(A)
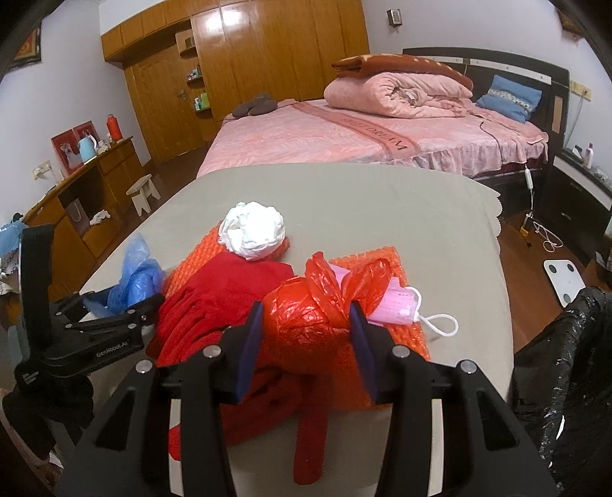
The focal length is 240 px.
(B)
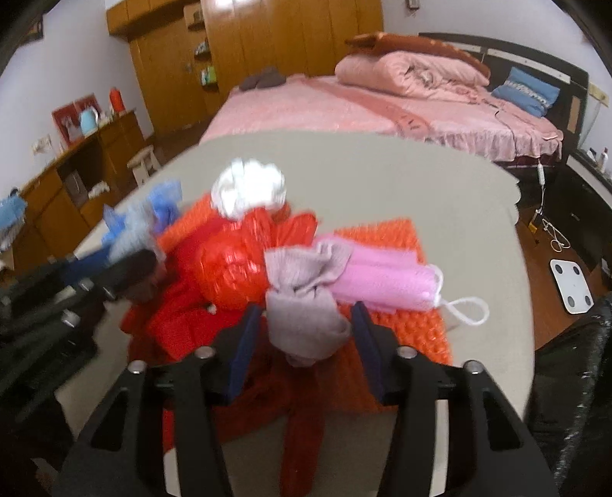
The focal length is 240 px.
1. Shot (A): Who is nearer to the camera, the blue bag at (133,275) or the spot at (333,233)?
The blue bag at (133,275).
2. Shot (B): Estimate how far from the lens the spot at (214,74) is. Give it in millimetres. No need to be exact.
Roughly 2278 mm.
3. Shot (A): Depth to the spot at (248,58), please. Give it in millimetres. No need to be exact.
Roughly 2173 mm.
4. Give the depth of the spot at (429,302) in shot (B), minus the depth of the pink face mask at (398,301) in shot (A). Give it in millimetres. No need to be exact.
-29 mm.
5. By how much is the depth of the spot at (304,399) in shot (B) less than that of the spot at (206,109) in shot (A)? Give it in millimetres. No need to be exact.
2498 mm.
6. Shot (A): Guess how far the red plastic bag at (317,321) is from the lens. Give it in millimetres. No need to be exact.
Roughly 115 mm.
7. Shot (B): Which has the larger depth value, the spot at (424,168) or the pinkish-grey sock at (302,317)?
The spot at (424,168).
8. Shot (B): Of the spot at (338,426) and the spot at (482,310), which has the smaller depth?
The spot at (338,426).
